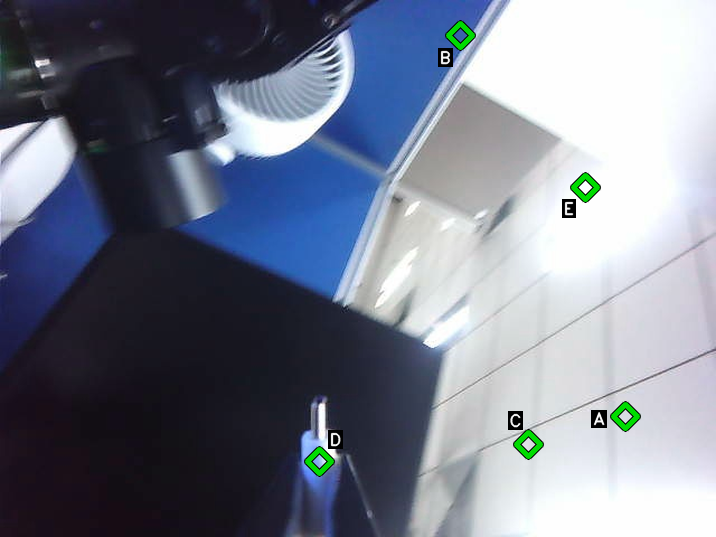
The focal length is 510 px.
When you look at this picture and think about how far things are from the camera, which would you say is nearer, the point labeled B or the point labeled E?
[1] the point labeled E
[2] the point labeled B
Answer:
2
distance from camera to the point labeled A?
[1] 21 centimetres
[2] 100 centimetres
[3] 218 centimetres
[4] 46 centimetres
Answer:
3
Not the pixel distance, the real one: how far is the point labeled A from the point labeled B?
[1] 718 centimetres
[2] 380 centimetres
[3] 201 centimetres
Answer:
3
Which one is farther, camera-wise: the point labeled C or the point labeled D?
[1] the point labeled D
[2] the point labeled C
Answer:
2
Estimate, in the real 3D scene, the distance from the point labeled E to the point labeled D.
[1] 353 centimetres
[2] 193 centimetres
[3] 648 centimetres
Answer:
1
